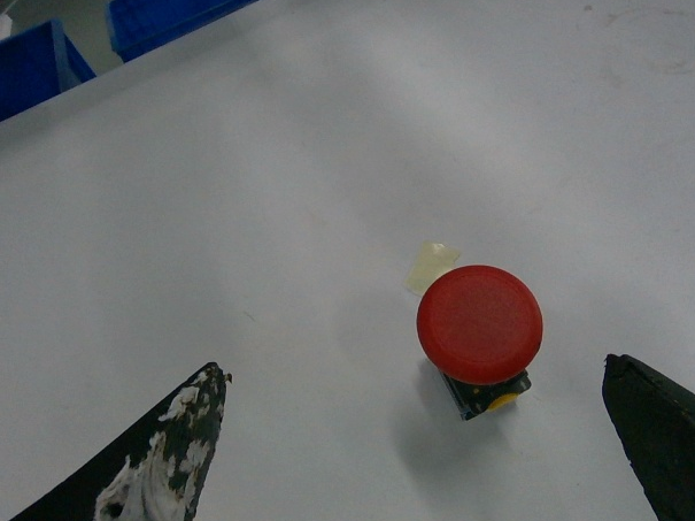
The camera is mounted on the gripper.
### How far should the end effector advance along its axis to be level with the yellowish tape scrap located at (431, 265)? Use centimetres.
13 centimetres.

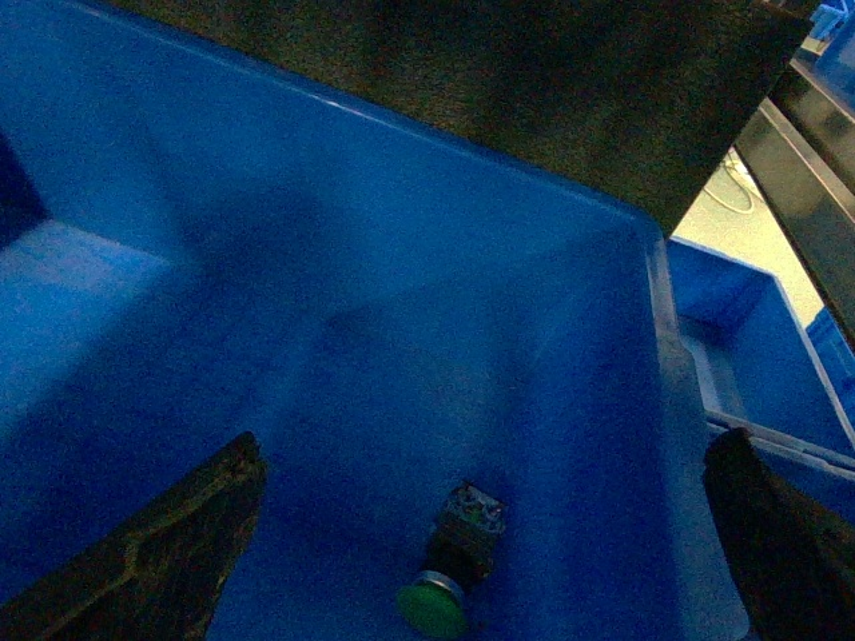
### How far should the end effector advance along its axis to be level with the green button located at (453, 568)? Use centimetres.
10 centimetres.

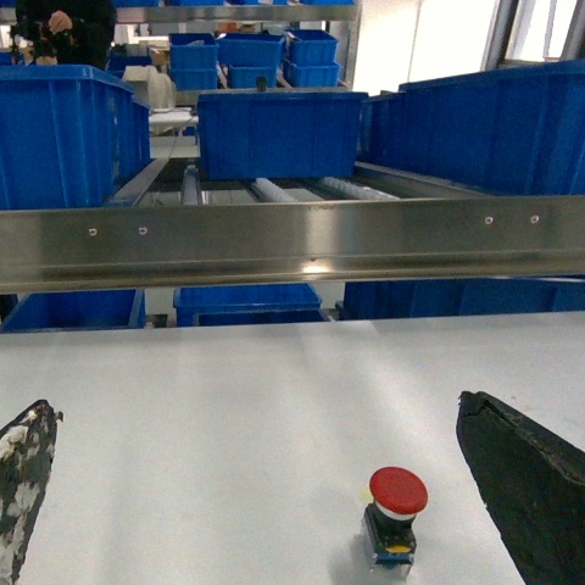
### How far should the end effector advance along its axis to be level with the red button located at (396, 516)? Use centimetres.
13 centimetres.

